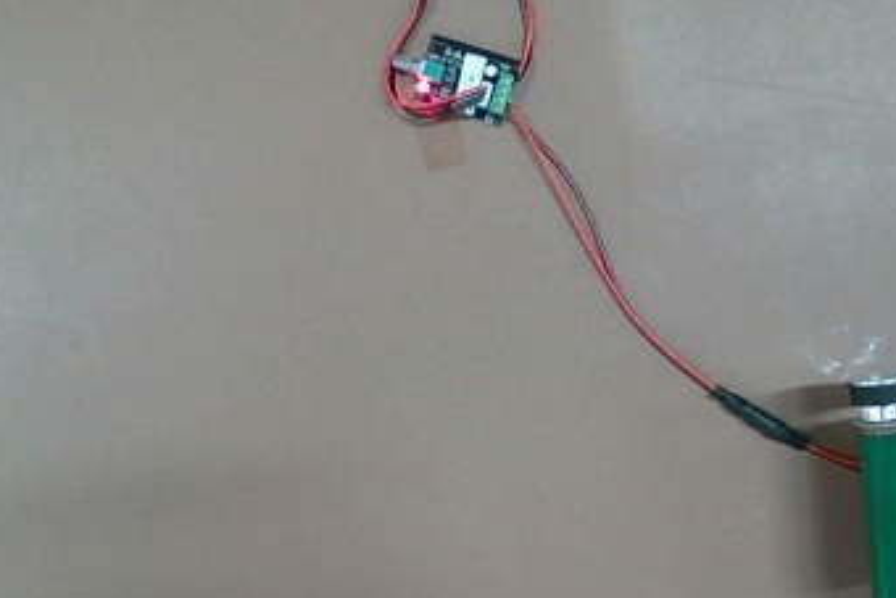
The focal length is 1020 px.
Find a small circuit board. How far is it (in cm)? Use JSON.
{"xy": [451, 69], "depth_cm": 53.6}
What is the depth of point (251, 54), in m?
0.548
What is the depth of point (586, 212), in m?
0.553
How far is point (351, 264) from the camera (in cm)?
56.4
